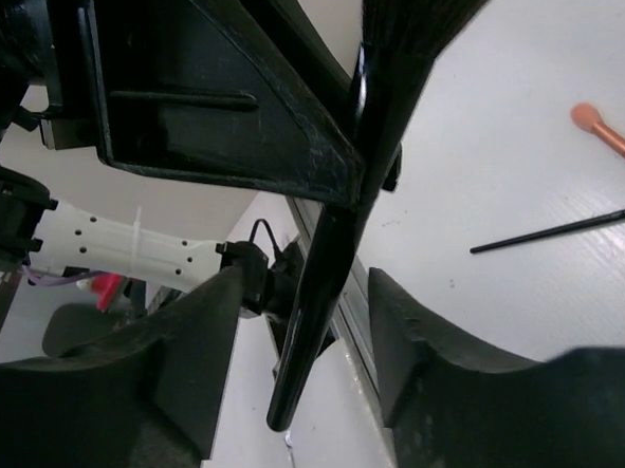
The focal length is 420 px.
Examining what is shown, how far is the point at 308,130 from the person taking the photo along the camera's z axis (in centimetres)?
10.2

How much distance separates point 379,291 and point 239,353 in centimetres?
62.1

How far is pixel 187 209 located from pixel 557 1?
0.670 m

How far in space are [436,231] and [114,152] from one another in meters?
0.383

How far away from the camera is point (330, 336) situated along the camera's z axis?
0.533 m

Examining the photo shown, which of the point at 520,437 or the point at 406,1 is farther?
the point at 406,1

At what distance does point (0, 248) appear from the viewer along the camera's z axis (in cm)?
39.8

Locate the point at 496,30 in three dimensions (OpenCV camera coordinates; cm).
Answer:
(22.0, -24.4, 48.1)

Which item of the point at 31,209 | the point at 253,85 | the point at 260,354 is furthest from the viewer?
the point at 260,354

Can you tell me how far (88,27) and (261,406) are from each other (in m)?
0.578

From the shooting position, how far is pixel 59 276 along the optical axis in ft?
1.461

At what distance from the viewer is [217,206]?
827 millimetres

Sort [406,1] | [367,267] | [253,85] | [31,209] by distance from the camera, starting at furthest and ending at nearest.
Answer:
[367,267], [31,209], [253,85], [406,1]

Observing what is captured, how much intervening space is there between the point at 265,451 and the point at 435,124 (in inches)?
19.10

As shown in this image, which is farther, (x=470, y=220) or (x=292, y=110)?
(x=470, y=220)

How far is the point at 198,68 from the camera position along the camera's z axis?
11.6 cm

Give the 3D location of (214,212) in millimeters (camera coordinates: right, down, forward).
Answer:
(-197, -43, 835)

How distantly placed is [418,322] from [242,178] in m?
0.061

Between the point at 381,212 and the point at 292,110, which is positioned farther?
the point at 381,212

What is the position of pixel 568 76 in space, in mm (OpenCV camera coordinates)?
(248, -152, 389)

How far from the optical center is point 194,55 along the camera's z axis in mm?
115

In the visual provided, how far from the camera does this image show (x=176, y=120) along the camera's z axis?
0.126 meters

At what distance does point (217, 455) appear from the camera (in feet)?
2.141
